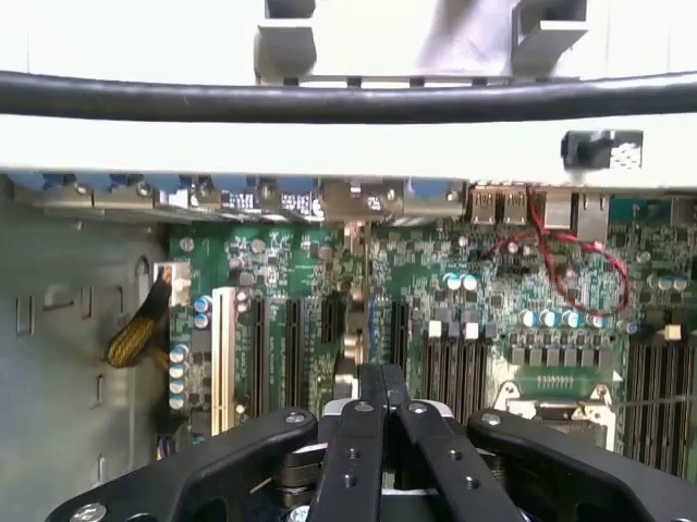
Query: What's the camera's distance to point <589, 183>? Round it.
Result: 4 inches
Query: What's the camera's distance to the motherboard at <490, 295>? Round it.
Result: 10 inches
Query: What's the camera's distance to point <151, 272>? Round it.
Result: 10 inches
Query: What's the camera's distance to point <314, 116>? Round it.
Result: 4 inches
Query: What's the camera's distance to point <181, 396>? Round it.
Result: 10 inches
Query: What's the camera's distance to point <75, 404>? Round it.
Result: 7 inches
